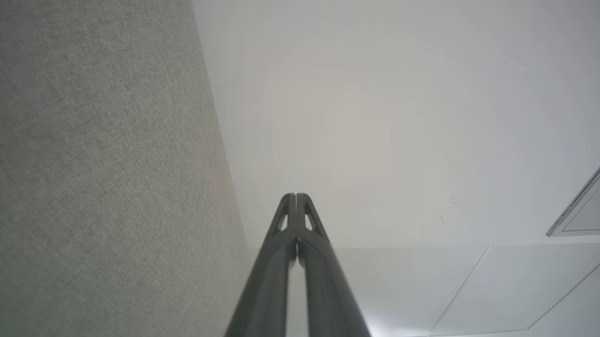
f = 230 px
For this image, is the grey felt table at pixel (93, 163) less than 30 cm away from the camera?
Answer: Yes
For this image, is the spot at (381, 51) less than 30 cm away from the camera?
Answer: No
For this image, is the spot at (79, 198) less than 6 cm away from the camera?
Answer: No
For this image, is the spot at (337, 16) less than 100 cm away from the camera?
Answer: Yes
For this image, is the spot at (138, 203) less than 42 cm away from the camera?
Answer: Yes
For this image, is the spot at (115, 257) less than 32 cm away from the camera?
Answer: Yes
